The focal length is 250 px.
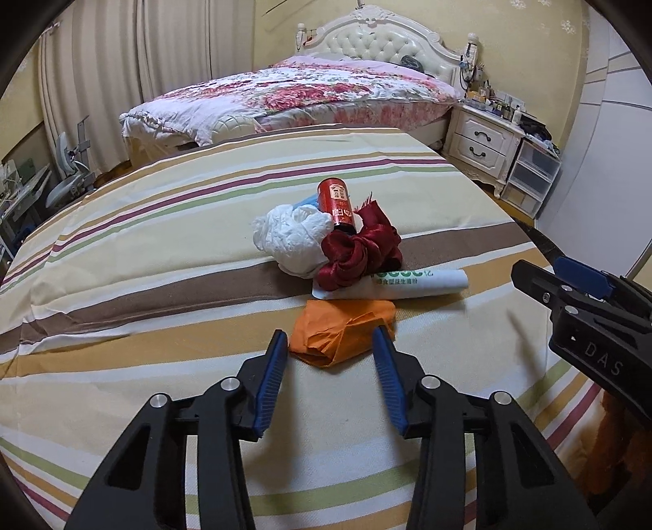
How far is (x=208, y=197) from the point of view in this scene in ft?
0.700

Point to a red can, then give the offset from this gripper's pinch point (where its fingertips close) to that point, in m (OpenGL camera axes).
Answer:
(335,202), offset (0.004, 0.084, -0.036)

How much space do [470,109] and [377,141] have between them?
5.058ft

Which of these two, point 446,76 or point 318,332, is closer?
point 318,332

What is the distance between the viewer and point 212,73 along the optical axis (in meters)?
1.852

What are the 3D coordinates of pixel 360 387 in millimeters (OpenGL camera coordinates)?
(15, -56, -114)

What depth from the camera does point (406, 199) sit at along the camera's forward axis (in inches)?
8.40

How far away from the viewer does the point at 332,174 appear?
9.36 inches

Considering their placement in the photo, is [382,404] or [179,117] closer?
[382,404]

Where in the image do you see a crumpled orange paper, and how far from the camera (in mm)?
(342, 332), 115 mm

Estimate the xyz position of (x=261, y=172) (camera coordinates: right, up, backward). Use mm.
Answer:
(-71, 106, -241)

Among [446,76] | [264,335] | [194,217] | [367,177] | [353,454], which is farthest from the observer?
[446,76]

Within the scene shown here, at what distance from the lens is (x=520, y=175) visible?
1275mm

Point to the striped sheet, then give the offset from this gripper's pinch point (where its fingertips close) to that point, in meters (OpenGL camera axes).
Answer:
[163, 285], offset (-0.116, 0.026, -0.016)

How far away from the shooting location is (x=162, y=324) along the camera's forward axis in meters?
0.129

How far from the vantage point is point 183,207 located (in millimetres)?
204

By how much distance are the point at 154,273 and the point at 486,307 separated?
237 millimetres

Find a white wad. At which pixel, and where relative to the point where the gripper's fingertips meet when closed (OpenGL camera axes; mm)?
(291, 237), offset (-20, 54, -1)

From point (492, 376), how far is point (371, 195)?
0.571ft

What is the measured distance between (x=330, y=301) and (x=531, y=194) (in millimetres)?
1921

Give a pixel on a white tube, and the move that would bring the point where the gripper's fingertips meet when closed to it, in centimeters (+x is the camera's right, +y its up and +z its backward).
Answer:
(416, 282), offset (4.9, 3.0, -0.5)

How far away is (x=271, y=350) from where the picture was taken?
10.2 centimetres
